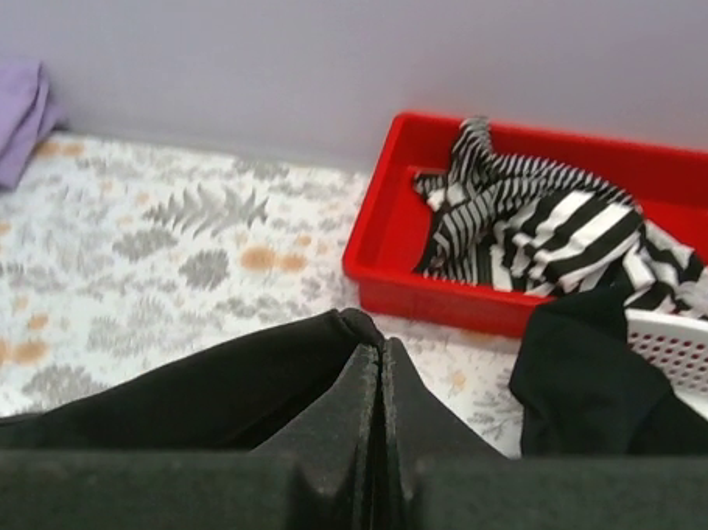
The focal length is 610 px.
Say how far the black-and-white striped cloth at (559, 227) is from the spot at pixel (391, 380). I need it in centimeters. Roughly is fine. Tell me briefly.
Answer:
56 centimeters or so.
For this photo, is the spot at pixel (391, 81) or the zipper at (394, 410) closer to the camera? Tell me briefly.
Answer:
I don't see any zipper in this image.
